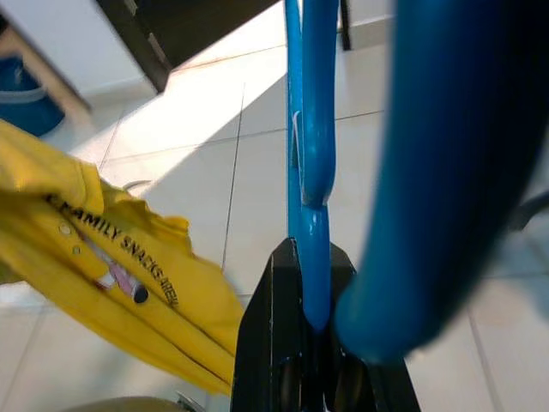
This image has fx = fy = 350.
depth to the surface at (479, 30)	4.5 centimetres
camera distance difference the surface at (92, 222) vs the surface at (492, 173)	30.1 centimetres
the surface at (433, 304) → the surface at (395, 354) length	1.5 centimetres
depth to the surface at (322, 158)	6.4 centimetres
line length the surface at (479, 30) to the surface at (315, 276)	4.8 centimetres
distance camera to the surface at (395, 354)	6.7 centimetres
